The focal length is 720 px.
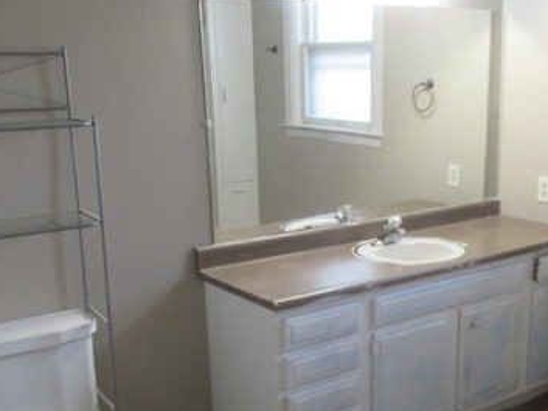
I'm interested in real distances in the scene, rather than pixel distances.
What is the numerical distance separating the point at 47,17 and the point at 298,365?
4.53 feet

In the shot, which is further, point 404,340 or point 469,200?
point 469,200

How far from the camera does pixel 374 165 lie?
10.7 feet

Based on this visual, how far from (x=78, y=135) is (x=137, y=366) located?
2.85ft

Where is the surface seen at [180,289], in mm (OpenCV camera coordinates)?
(-350, 320, 2761)

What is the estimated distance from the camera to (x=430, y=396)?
9.21 feet

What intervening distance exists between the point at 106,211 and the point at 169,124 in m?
0.38

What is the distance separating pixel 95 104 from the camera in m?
2.52

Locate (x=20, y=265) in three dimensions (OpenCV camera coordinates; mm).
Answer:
(-829, 204, 2457)

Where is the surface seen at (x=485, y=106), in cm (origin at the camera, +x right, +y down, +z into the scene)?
(103, -48, 349)

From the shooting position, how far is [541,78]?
3303mm

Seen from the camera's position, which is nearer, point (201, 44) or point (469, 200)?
point (201, 44)

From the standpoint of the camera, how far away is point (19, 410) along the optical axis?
7.52 feet

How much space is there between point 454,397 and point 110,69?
1.83m

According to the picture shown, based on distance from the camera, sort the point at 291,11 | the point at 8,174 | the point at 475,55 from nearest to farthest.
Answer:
the point at 8,174 → the point at 291,11 → the point at 475,55

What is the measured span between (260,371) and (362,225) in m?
0.93

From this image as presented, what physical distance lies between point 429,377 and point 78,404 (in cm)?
132

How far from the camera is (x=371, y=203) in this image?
3265 millimetres

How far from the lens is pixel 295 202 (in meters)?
3.04

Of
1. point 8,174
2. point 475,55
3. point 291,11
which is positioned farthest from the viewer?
point 475,55

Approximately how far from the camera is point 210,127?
2.75 m

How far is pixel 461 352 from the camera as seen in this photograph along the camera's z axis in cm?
288
